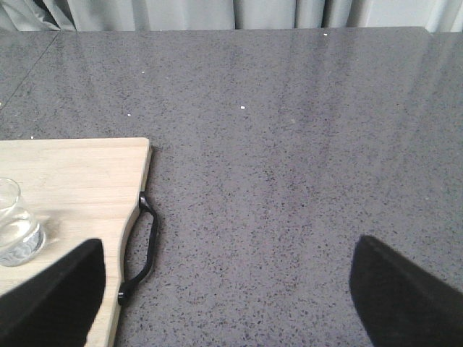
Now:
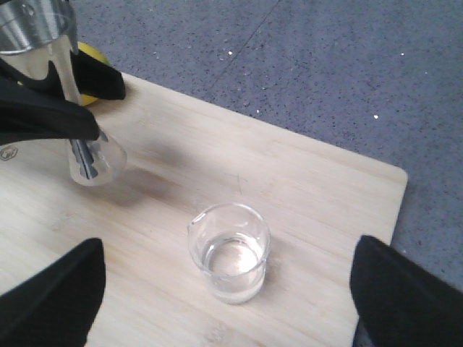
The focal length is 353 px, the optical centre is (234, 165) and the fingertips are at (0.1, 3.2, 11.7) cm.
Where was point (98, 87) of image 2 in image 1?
out of view
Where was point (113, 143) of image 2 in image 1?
out of view
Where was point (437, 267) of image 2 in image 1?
[181, 188]
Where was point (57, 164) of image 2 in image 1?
out of view
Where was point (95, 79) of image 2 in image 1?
out of view
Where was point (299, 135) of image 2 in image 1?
[64, 139]
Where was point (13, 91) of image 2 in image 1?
out of view
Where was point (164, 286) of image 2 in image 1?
out of view
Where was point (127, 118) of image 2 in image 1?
out of view
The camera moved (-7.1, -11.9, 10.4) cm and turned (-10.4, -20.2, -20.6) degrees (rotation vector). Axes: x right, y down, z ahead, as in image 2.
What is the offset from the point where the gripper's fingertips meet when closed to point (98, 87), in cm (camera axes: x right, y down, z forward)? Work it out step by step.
In image 1: out of view, so can't triangulate
Estimated depth ≈ 21.7 cm
Right of the camera = (x - centre x) × depth / focal length = (98 - 234) × 21.7 / 353 = -8.4 cm
Down from the camera = (y - centre y) × depth / focal length = (87 - 165) × 21.7 / 353 = -4.8 cm
From the fingertips = (right, down, depth) - fingertips = (-8.4, -4.8, 21.7) - (0.1, 3.2, 11.7) = (-8.5, -8.0, 10.0) cm
Would the fingertips close on that exact spot? no
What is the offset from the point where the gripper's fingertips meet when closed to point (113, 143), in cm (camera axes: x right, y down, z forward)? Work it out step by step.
In image 1: out of view, so can't triangulate
Estimated depth ≈ 25.8 cm
Right of the camera = (x - centre x) × depth / focal length = (113 - 234) × 25.8 / 353 = -8.8 cm
Down from the camera = (y - centre y) × depth / focal length = (143 - 165) × 25.8 / 353 = -1.6 cm
From the fingertips = (right, down, depth) - fingertips = (-8.8, -1.6, 25.8) - (0.1, 3.2, 11.7) = (-8.9, -4.8, 14.1) cm
Would the fingertips close on that exact spot? no
